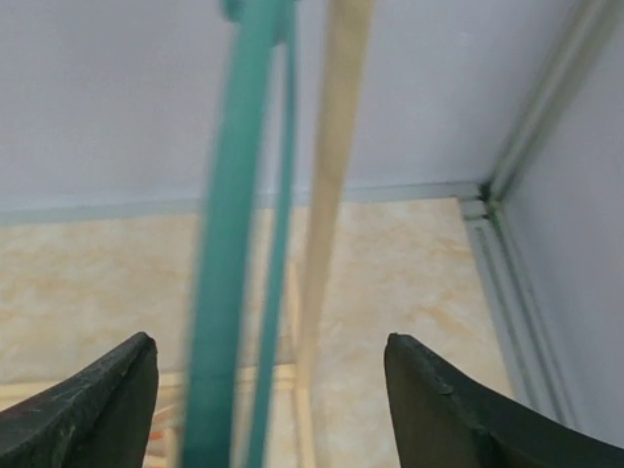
the spot at (450, 269) observed depth:
68.0 cm
Euclidean distance the spot at (180, 31) to the spot at (476, 323):
43.3 cm
measured depth of the spot at (49, 278):
63.9 cm
camera-nearest of the spot at (28, 209) and the spot at (180, 31):
the spot at (180, 31)
depth of the spot at (493, 229):
74.1 cm
depth reading for the spot at (476, 323):
64.3 cm
